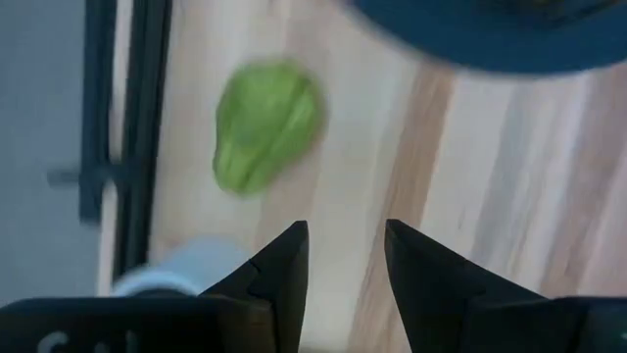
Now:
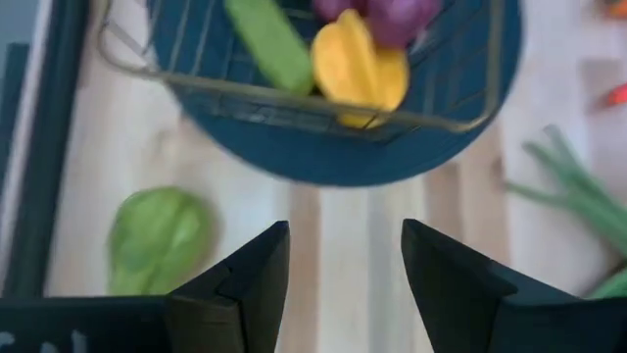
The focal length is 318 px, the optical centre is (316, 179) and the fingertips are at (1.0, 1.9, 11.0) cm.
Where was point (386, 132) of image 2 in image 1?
[572, 7]
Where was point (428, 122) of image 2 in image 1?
out of view
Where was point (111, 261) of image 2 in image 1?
[217, 129]
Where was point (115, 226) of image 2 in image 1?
[225, 95]
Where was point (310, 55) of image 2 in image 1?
out of view
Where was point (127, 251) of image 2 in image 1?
[239, 123]
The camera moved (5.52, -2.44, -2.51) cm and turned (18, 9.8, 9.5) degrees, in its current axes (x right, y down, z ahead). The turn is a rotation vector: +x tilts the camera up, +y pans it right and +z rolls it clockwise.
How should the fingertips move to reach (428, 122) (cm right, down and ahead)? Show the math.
In image 1: out of view, so can't triangulate
Depth by eye ≈ 17.2 cm
Right of the camera = (x − centre x) × depth / focal length = (428 − 316) × 17.2 / 318 = 6.1 cm
Down from the camera = (y − centre y) × depth / focal length = (122 − 179) × 17.2 / 318 = -3.1 cm
Offset = (right, down, depth) − fingertips = (6.1, -3.1, 17.2) − (1.0, 1.9, 11.0) = (5.1, -5.0, 6.2) cm
Is that point where the fingertips would close? no
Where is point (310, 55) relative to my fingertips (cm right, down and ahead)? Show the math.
In image 1: out of view, so can't triangulate
Depth by eye ≈ 25.9 cm
Right of the camera = (x − centre x) × depth / focal length = (310 − 316) × 25.9 / 318 = -0.5 cm
Down from the camera = (y − centre y) × depth / focal length = (55 − 179) × 25.9 / 318 = -10.1 cm
Offset = (right, down, depth) − fingertips = (-0.5, -10.1, 25.9) − (1.0, 1.9, 11.0) = (-1.5, -12.0, 14.9) cm
Is that point where the fingertips would close? no
